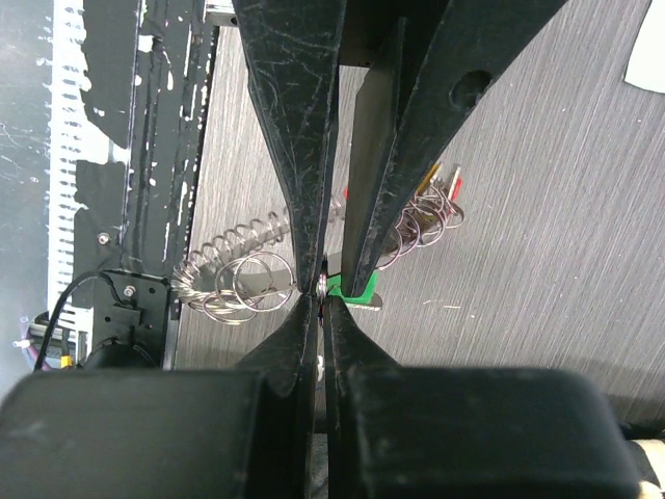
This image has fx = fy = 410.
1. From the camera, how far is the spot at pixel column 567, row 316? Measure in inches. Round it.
16
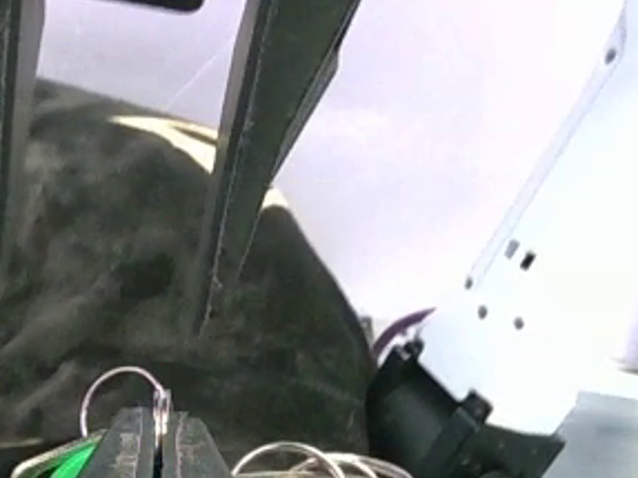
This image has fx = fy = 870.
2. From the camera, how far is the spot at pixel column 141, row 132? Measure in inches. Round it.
18
